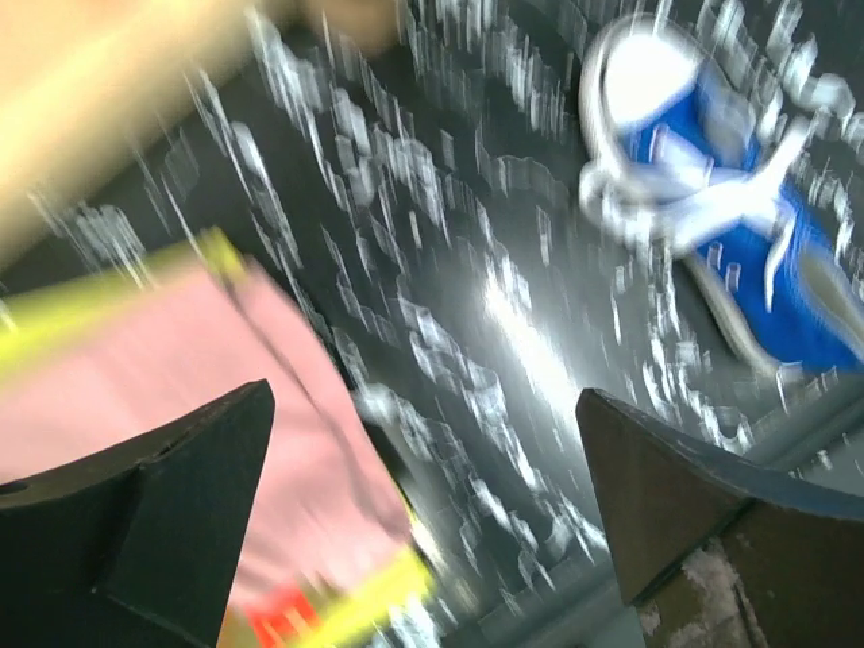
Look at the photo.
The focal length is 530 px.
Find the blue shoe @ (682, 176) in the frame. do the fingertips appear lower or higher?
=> Lower.
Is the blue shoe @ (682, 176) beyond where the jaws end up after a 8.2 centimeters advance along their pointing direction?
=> Yes.
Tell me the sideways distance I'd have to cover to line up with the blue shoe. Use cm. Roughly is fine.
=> 15 centimeters to the right.
